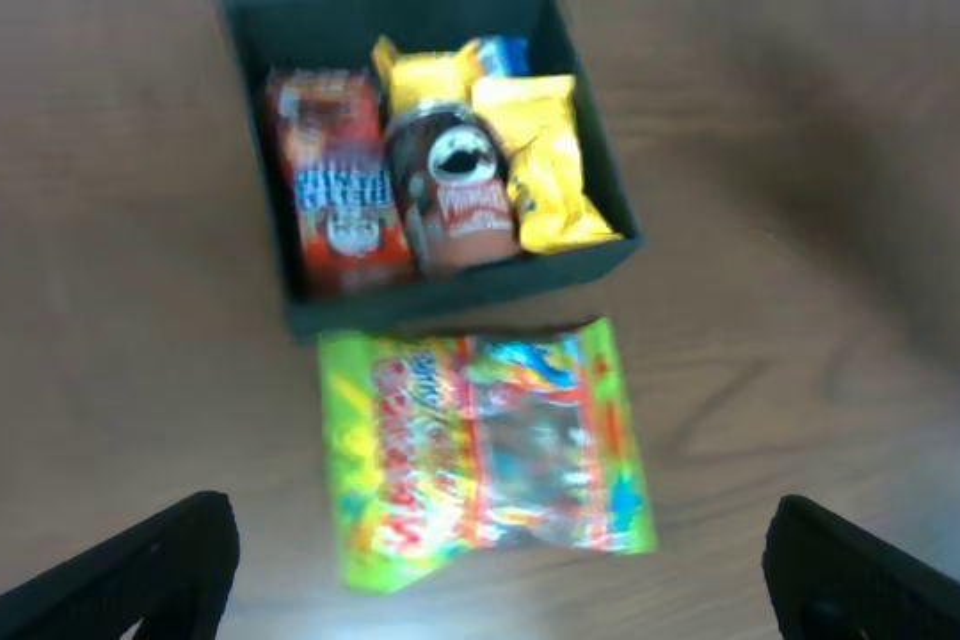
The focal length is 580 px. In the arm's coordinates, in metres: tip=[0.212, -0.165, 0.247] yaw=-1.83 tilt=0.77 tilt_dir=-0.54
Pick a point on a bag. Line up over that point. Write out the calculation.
Bag: at (484, 452)
Where the gripper would land: (385, 496)
Offset right in the image ≈ 0.054 m
Offset up in the image ≈ 0.024 m
Image right, in the arm's axes = (cos(yaw), sin(yaw)) = (cos(-1.83), sin(-1.83)) = (-0.256, -0.967)
Image up, in the arm's axes = (-sin(yaw), cos(yaw)) = (0.967, -0.256)
Move = offset right × image right + offset up × image up = 0.054 × (-0.256, -0.967) + 0.024 × (0.967, -0.256) = (0.009, -0.058) m
New position = tip + move = (0.212, -0.165) + (0.009, -0.058) = (0.221, -0.223) m
Length of the move = √(0.009² + (-0.058)²) = 0.059 m
Lined up before the move (within 0.02 m)? 0.059 ≥ 0.02, so no
